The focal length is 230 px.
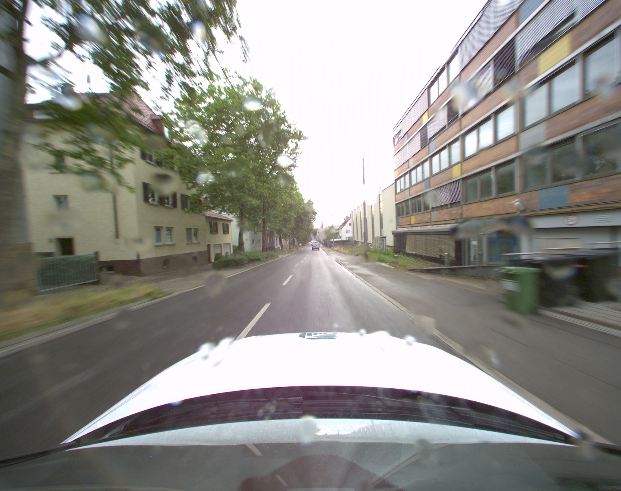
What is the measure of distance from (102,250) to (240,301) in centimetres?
1472

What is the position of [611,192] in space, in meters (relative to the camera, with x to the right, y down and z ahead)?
(11.59, -1.99, 9.09)

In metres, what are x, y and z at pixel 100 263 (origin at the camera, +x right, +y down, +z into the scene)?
(-11.54, 1.02, 12.48)

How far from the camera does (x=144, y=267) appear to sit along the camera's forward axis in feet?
51.2

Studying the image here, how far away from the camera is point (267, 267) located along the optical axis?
1722 cm

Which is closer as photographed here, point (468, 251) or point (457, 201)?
point (468, 251)

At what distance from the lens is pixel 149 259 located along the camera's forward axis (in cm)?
1612

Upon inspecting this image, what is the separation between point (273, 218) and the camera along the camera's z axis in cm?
2950

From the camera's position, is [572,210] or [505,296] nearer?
[505,296]

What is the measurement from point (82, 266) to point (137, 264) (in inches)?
126

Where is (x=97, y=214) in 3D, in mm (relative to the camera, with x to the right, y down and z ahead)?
(-14108, -1884, 15096)

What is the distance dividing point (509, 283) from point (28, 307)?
33.3 feet

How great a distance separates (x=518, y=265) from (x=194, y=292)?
29.7 feet

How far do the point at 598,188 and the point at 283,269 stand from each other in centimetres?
1540

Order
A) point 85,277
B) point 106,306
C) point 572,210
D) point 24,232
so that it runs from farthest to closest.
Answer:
point 85,277 → point 572,210 → point 24,232 → point 106,306

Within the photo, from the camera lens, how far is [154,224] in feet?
55.1

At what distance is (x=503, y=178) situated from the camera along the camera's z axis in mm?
17907

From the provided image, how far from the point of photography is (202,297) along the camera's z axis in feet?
23.4

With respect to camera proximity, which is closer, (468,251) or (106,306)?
(106,306)

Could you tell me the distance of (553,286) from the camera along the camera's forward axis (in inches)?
192

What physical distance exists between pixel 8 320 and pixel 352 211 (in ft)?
230

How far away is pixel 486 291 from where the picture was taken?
278 inches

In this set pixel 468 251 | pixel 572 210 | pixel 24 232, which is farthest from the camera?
pixel 468 251
